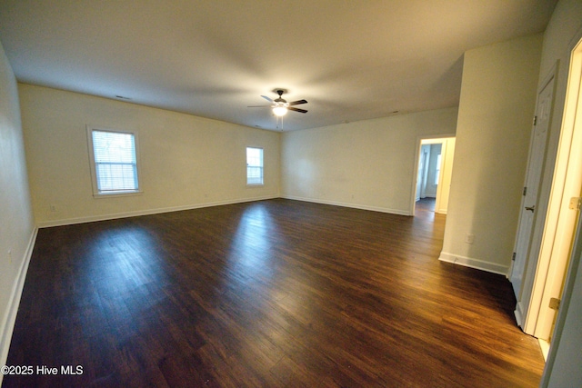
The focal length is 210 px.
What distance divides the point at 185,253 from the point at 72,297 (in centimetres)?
115

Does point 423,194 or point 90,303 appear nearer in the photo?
point 90,303

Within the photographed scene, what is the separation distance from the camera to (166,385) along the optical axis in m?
1.17

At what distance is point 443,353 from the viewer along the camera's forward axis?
1.41m

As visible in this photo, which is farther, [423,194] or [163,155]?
[423,194]

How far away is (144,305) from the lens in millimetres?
1854

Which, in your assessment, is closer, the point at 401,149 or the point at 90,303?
the point at 90,303

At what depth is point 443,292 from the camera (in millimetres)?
2115

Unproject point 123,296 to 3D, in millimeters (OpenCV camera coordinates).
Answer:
(-1596, 977, 1976)

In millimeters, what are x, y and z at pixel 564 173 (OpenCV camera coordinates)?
(1861, -142, 1414)

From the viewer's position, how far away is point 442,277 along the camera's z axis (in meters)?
2.39

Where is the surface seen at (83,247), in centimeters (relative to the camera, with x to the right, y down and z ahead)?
(-313, 81, 312)

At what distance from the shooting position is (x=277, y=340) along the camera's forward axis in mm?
1493

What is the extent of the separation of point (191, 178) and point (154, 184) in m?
0.95

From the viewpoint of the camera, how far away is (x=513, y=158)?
231 cm

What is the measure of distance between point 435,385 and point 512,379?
0.49 meters

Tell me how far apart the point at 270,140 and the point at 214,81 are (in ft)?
15.1

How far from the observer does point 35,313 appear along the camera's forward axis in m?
1.73

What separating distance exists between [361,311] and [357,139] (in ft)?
17.8

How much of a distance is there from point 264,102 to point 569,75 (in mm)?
4142

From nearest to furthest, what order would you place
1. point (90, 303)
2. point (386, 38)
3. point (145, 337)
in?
1. point (145, 337)
2. point (90, 303)
3. point (386, 38)

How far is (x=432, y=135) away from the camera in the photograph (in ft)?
16.5

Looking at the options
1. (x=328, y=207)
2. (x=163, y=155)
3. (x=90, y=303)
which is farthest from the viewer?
(x=328, y=207)
